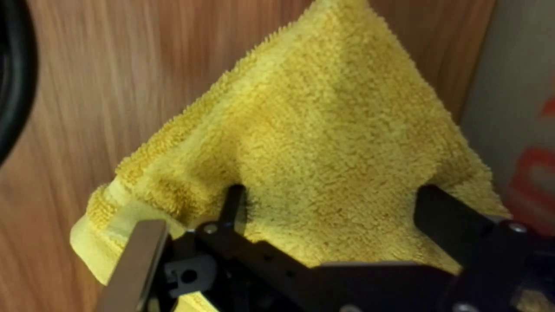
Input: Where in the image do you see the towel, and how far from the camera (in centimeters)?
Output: (329,108), 13 centimetres
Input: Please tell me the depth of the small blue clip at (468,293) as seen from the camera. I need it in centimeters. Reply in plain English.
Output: I can't find the small blue clip in this picture.
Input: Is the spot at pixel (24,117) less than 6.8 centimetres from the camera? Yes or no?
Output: no
